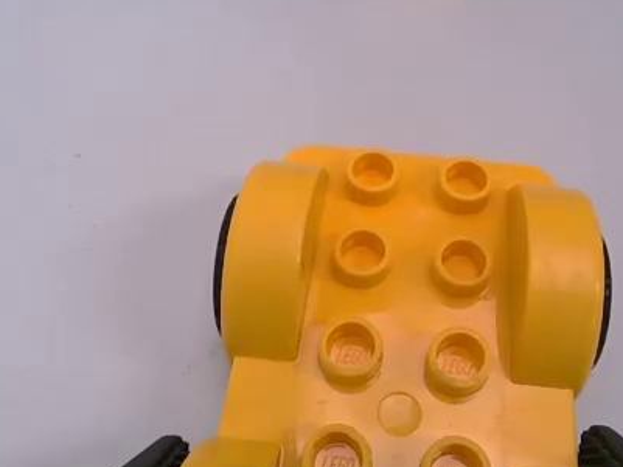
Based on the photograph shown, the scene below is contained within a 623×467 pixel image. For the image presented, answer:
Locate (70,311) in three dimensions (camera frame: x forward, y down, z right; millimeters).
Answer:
(116, 14, -44)

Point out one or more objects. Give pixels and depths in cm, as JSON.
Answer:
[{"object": "glossy yellow plastic chassis", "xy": [398, 371], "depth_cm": 8.4}]

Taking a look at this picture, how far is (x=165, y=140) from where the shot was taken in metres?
0.135

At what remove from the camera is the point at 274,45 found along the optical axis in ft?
0.490

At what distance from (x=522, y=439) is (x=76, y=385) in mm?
75

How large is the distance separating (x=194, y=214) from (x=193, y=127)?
22 millimetres

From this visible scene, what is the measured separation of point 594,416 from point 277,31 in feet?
0.369

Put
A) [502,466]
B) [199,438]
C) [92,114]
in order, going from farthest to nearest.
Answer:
[92,114] > [199,438] > [502,466]

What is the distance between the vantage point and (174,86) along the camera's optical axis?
14.3cm

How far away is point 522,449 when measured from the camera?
0.079m

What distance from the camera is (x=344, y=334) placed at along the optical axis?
8.6 centimetres

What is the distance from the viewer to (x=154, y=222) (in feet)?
0.411

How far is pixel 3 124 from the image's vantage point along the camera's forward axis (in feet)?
0.454

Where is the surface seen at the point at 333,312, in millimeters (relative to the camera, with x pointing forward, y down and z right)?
(89, 12, 3)

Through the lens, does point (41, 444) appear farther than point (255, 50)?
No

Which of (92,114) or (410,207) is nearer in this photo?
(410,207)

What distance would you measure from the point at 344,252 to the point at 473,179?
26 mm

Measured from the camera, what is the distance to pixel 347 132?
13.6cm
